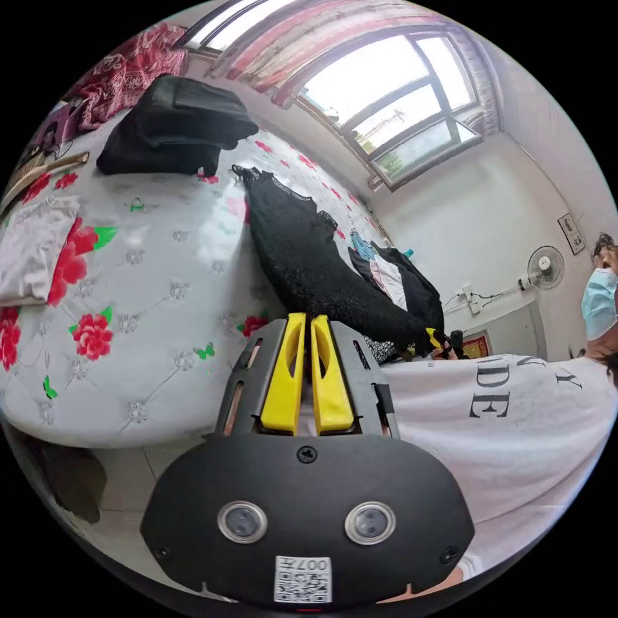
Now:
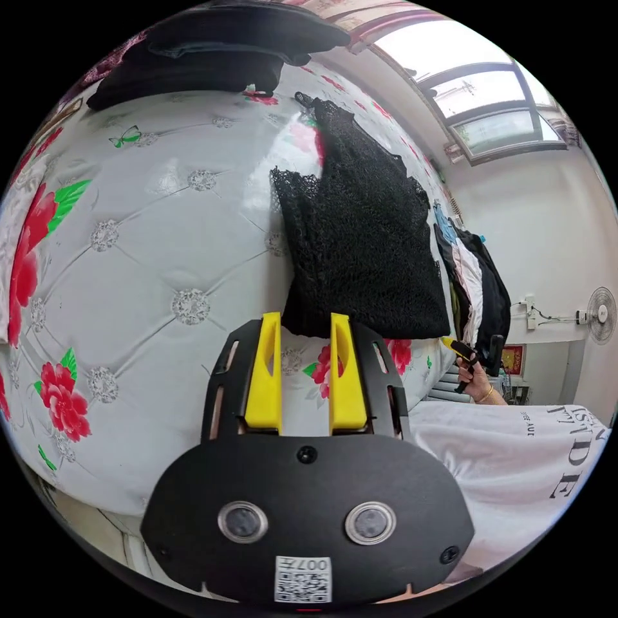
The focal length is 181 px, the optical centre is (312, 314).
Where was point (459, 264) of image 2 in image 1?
[378, 273]
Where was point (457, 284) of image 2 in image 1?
[376, 289]
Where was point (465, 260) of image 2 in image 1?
[382, 269]
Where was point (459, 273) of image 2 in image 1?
[378, 280]
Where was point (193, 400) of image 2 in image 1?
[175, 334]
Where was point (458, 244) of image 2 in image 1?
[375, 259]
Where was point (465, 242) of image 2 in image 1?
[384, 256]
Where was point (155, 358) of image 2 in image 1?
[159, 312]
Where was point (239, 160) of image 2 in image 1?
[198, 224]
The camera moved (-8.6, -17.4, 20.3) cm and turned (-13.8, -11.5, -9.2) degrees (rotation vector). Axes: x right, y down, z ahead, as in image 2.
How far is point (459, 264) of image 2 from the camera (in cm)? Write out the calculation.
Same point in image 1: (378, 273)
Lens distortion: too large to triangulate
Depth by eye ≈ 79.7 cm
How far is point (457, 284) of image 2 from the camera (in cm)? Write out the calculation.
Same point in image 1: (376, 289)
Lens distortion: too large to triangulate
Depth by eye ≈ 74.4 cm
